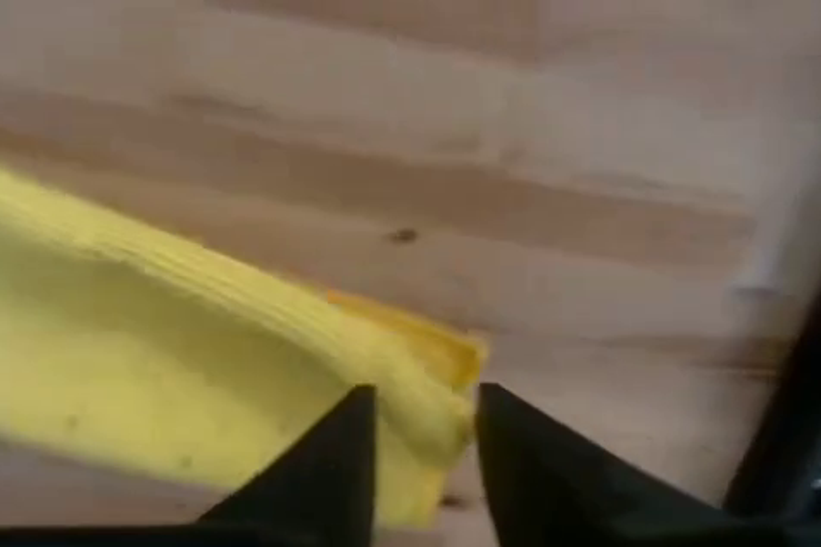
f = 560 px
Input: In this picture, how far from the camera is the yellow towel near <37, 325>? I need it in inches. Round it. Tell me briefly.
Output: It's about 6 inches away.
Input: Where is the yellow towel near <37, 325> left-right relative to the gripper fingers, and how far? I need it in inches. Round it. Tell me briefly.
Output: For the yellow towel near <37, 325>: 4 inches to the left.
